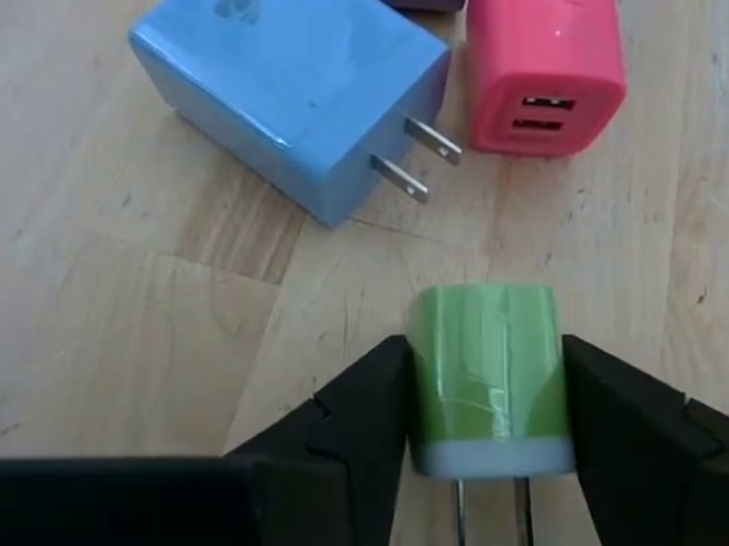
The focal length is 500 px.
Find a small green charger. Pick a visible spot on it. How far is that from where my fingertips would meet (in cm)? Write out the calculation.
Where the fingertips would meet: pixel (480, 354), depth ≈ 10.9 cm
Small green charger: pixel (487, 368), depth ≈ 8.8 cm
Ahead = object depth − fingertip depth = 8.8 − 10.9 = -2.1 cm
Right of the fingertips ≈ -0.1 cm
Down from the fingertips ≈ -0.1 cm
Straight-line distance = √(ahead² + right² + down²) = √((-2.1)² + (-0.1)² + (-0.1)²) = 2.1 cm
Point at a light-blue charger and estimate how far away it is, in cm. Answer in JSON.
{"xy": [283, 82], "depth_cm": 10.5}
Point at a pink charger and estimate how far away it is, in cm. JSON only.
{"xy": [545, 64], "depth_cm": 10.9}
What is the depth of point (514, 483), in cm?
10.9
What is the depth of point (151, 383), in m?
0.109
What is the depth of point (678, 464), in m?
0.060
